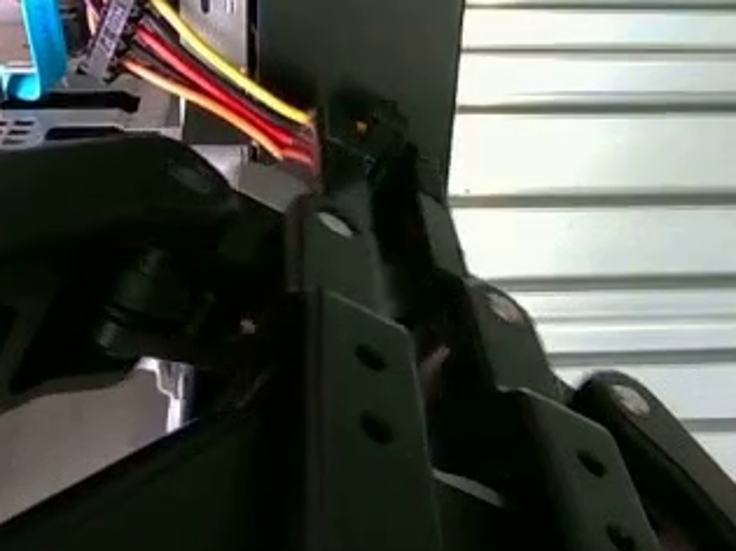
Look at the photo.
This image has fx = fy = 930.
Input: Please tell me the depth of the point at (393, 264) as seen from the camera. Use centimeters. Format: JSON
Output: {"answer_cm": 14.2}
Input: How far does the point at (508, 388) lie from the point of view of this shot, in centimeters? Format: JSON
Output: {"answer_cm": 10.9}
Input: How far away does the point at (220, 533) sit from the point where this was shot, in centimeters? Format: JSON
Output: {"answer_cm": 7.6}
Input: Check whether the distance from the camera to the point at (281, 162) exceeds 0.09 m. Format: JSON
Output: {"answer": true}
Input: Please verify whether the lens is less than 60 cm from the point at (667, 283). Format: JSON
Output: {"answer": true}
